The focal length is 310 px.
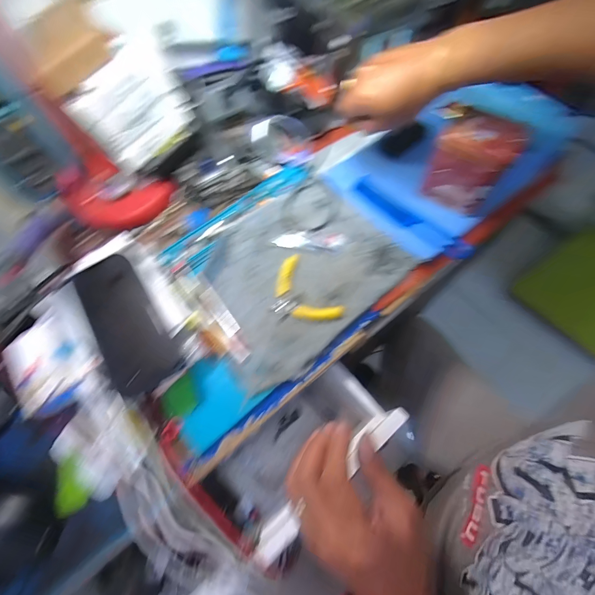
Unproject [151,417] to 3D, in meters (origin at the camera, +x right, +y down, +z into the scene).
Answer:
(-0.157, 0.129, 0.330)

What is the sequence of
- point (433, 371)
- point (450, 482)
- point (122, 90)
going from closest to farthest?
point (122, 90)
point (450, 482)
point (433, 371)

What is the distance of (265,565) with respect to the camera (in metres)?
0.324

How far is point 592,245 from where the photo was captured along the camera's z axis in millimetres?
1151

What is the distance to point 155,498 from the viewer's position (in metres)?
0.304

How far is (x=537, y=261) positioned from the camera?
1.249 meters

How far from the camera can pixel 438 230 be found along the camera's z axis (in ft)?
1.432

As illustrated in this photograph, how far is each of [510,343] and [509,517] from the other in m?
1.296

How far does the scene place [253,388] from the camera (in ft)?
1.162

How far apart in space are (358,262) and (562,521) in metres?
0.317

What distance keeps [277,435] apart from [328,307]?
0.247 meters

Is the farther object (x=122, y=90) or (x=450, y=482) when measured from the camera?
(x=450, y=482)

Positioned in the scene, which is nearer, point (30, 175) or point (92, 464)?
point (92, 464)

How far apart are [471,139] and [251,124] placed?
1.129 feet

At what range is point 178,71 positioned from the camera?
0.487 m

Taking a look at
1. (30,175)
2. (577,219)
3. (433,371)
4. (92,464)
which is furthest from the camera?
(577,219)

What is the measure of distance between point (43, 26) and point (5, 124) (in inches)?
5.41

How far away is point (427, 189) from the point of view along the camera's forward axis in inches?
17.23

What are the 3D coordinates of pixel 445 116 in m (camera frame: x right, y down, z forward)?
(0.246, -0.299, 0.510)

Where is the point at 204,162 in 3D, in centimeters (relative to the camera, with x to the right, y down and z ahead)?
(-14.3, -20.7, 47.0)

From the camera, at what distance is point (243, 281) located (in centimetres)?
41.3

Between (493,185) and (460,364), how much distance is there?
41.3cm
